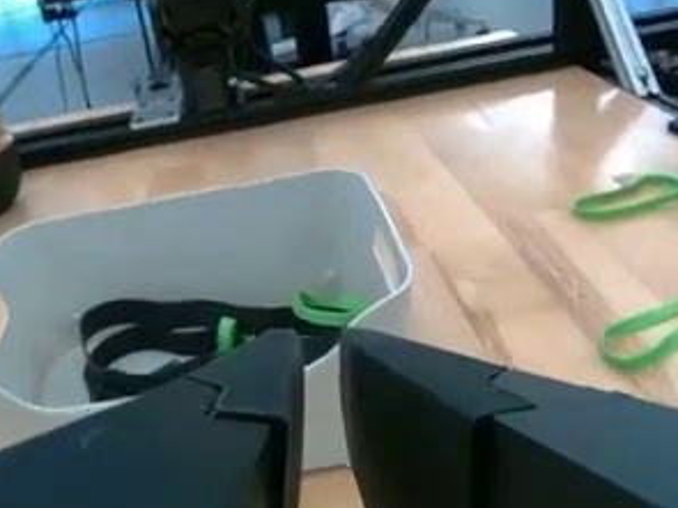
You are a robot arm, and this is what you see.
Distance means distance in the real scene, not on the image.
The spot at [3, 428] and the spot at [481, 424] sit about 26.6cm from each other.
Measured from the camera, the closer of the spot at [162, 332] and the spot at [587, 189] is the spot at [162, 332].
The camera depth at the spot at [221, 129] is 71.8cm.
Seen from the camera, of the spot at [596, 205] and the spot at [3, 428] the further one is the spot at [596, 205].
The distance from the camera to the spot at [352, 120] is 69.8cm.
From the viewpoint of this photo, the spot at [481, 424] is 6.7cm away.
